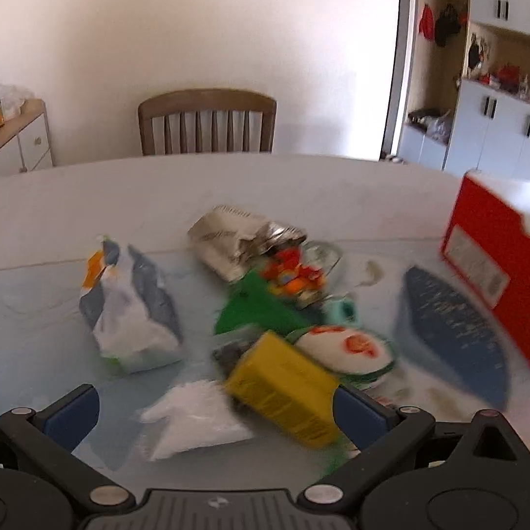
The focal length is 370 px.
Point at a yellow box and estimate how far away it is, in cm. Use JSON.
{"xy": [285, 390], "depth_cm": 18.9}
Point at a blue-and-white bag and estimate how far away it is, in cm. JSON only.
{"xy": [128, 312], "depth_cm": 21.9}
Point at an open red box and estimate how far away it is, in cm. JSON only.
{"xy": [514, 268], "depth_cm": 26.5}
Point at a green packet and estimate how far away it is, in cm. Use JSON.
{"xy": [255, 307], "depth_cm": 29.6}
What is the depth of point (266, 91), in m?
1.127
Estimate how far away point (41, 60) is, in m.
0.910
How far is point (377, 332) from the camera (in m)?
0.286
